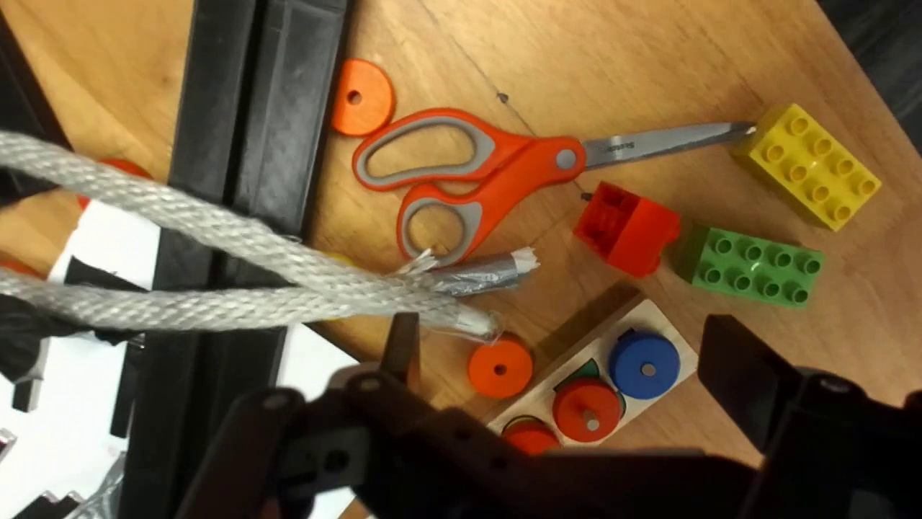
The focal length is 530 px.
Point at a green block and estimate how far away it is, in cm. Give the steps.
Pixel: (756, 265)
Edge pixels: (737, 296), (751, 236)
Size in the image = √((751 - 737)² + (296 - 236)²) = 62 px
Actual size ≈ 3.1 cm
Distance = focal length × actual size / size in the image = 530 × 3.1 / 62 = 26.5 cm
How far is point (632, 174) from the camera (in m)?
0.277
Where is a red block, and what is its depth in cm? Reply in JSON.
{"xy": [627, 230], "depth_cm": 22.2}
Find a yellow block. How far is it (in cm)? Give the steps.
Pixel: (810, 166)
Edge pixels: (760, 125), (856, 213)
Size in the image = √((856 - 760)² + (213 - 125)²) = 130 px
Actual size ≈ 6.4 cm
Distance = focal length × actual size / size in the image = 530 × 6.4 / 130 = 26.1 cm
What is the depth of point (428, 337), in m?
0.299
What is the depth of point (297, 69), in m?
0.232
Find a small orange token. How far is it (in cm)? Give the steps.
Pixel: (500, 383)
Edge pixels: (470, 384), (531, 353)
Size in the image = √((531 - 470)² + (384 - 353)²) = 68 px
Actual size ≈ 3.8 cm
Distance = focal length × actual size / size in the image = 530 × 3.8 / 68 = 29.6 cm
